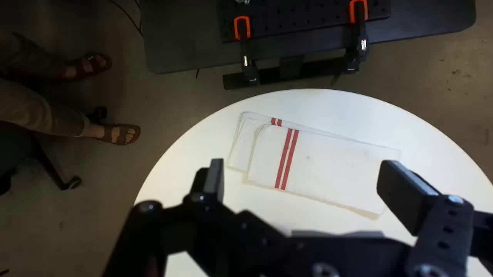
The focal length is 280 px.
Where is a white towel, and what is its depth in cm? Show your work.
Pixel: (321, 166)
Opposite edges: (315, 198), (330, 136)
Apparent size = sqrt((330 - 315)**2 + (198 - 136)**2) = 64 px
Physical size ~ 14.5 cm
Distance from the camera = focal length * physical size / apparent size = 280 * 14.5 / 64 = 63.4 cm
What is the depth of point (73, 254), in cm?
182.0
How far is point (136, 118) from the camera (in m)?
1.727
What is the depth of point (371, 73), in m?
1.473
